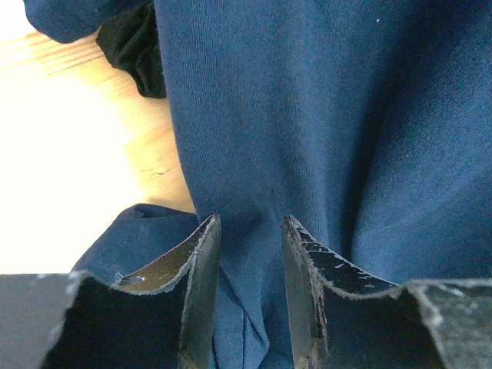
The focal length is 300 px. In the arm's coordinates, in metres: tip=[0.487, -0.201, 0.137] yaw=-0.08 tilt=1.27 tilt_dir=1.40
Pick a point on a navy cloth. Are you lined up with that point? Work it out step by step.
Navy cloth: at (335, 114)
Going straight down, the gripper lands at: (246, 228)
Gap right in the image ≈ 0.033 m
Gap up in the image ≈ 0.050 m
Image right, in the arm's axes = (cos(yaw), sin(yaw)) = (cos(-0.08), sin(-0.08)) = (0.997, -0.080)
Image up, in the arm's axes = (-sin(yaw), cos(yaw)) = (0.080, 0.997)
Move = gap right × image right + gap up × image up = 0.033 × (0.997, -0.080) + 0.050 × (0.080, 0.997) = (0.037, 0.047) m
New position = tip + move = (0.487, -0.201) + (0.037, 0.047) = (0.524, -0.154) m
Length of the move = √(0.037² + 0.047²) = 0.060 m
Lined up (within 0.02 m)? 0.060 ≥ 0.02, so no
